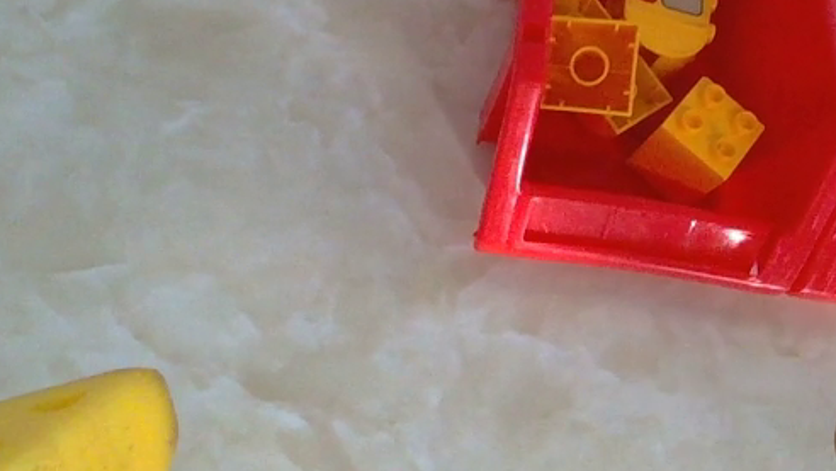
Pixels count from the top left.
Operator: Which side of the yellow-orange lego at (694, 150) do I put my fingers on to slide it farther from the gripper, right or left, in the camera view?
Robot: Left
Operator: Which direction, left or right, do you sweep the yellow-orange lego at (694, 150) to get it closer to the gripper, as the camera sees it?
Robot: Left
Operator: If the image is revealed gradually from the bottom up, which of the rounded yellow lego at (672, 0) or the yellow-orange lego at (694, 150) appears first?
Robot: The yellow-orange lego
